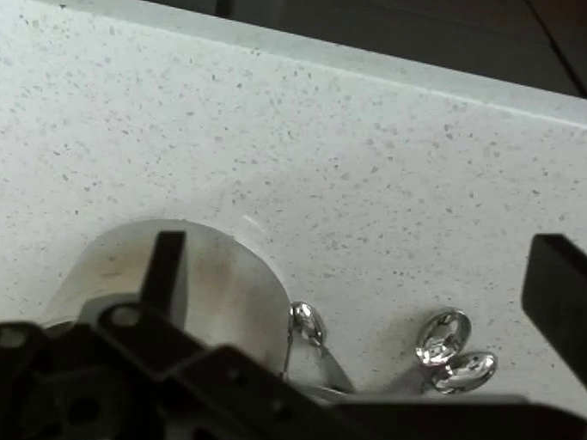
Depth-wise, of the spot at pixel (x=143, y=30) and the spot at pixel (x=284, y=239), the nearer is the spot at pixel (x=143, y=30).
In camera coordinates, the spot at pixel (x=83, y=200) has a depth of 41.0 centimetres.
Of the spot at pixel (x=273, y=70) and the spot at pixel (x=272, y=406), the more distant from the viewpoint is the spot at pixel (x=273, y=70).
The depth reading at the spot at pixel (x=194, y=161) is 38.1 centimetres.
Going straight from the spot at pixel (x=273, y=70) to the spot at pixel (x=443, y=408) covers 26.8 centimetres.
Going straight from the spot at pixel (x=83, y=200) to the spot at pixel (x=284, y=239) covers 13.6 centimetres.
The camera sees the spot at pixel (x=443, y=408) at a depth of 9.9 centimetres.
